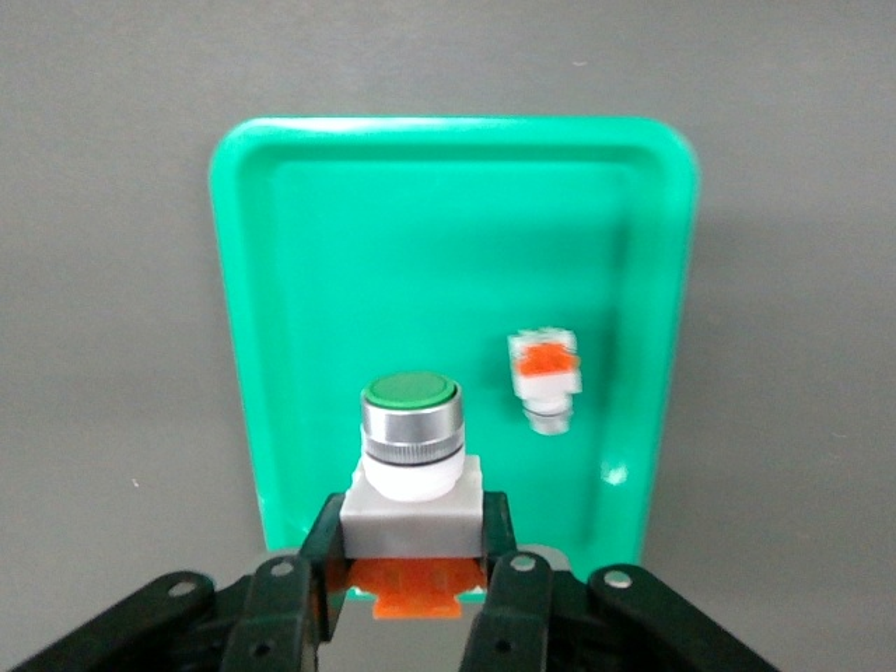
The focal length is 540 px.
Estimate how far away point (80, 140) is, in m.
0.314
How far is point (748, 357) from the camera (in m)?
0.354
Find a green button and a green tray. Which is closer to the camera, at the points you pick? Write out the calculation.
Green button: pixel (415, 391), depth ≈ 15.1 cm
Green tray: pixel (389, 245), depth ≈ 33.2 cm
Depths: 15.1 < 33.2
Answer: green button
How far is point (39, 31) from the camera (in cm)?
29.4
